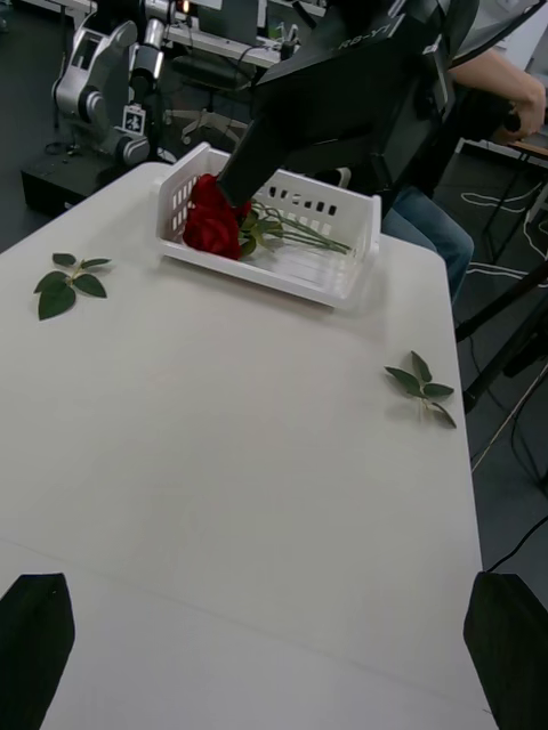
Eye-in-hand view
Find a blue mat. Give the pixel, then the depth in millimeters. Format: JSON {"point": null, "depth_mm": null}
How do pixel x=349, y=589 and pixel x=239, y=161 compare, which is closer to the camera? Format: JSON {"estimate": "pixel x=239, y=161"}
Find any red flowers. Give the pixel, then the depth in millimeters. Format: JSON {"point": [211, 220], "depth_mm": 714}
